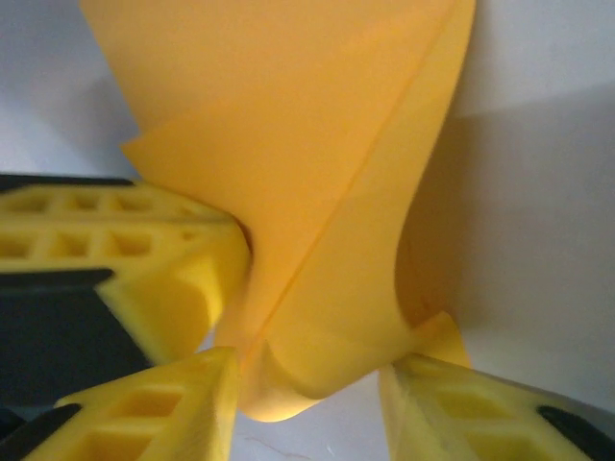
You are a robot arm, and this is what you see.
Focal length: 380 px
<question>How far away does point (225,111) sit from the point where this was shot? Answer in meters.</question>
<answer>0.091 meters</answer>
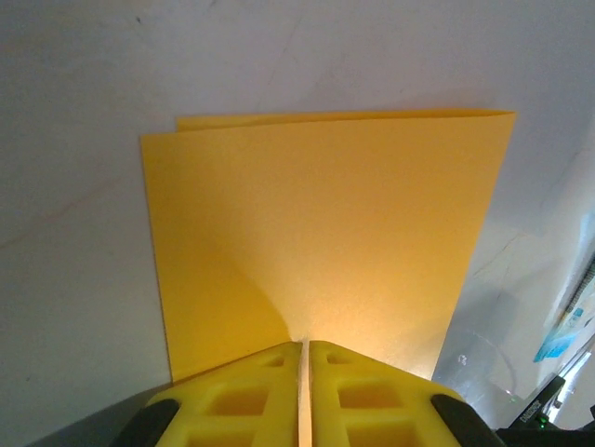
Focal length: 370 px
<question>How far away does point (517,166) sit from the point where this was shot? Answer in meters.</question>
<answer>0.135 meters</answer>
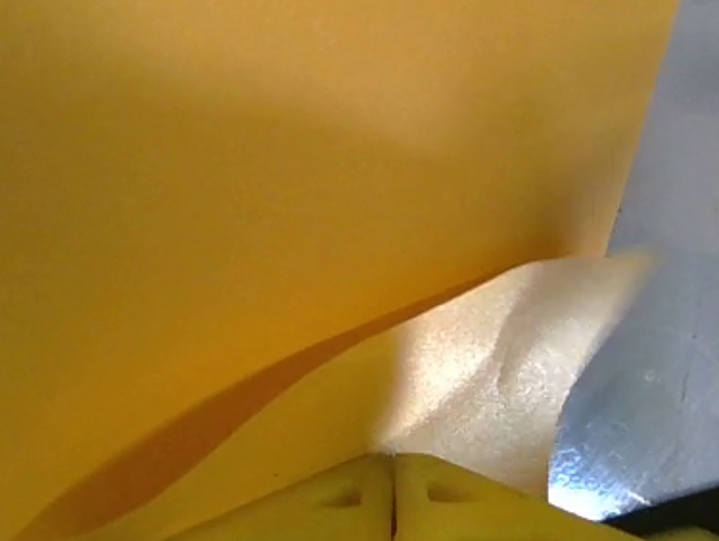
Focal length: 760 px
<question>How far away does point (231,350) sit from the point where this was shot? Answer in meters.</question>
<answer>0.069 meters</answer>
